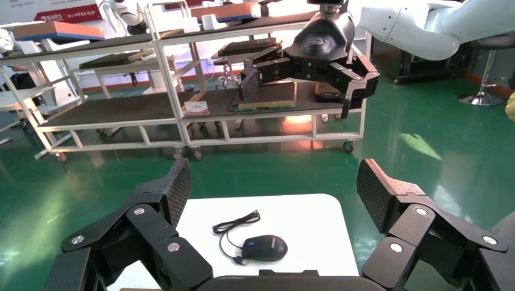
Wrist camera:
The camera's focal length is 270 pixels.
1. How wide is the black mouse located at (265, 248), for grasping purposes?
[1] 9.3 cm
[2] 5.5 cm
[2] 5.5 cm
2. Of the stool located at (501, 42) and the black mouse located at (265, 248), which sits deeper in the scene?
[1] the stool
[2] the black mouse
[1] the stool
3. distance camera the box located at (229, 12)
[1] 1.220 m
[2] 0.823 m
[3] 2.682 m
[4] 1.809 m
[4] 1.809 m
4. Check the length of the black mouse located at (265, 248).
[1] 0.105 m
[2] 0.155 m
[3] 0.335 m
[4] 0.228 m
[1] 0.105 m
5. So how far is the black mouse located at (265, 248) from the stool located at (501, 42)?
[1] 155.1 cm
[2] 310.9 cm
[2] 310.9 cm
